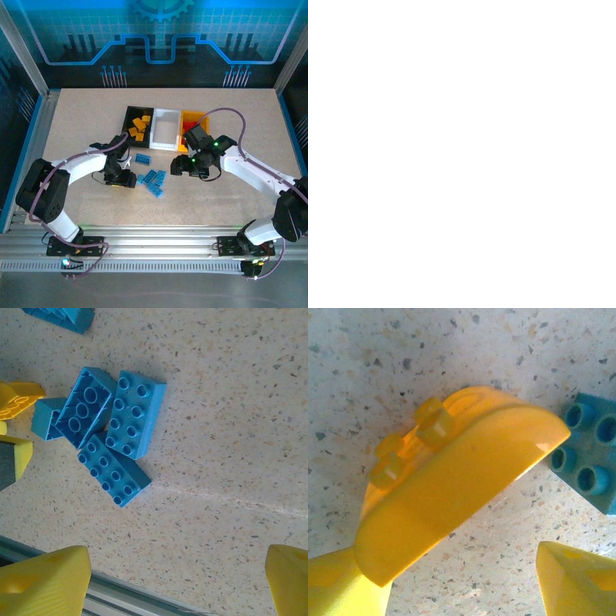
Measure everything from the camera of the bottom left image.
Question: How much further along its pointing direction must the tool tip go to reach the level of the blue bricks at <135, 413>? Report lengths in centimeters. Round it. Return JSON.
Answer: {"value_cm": 12}

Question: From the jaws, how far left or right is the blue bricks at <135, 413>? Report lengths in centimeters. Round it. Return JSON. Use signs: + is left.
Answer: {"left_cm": 3}

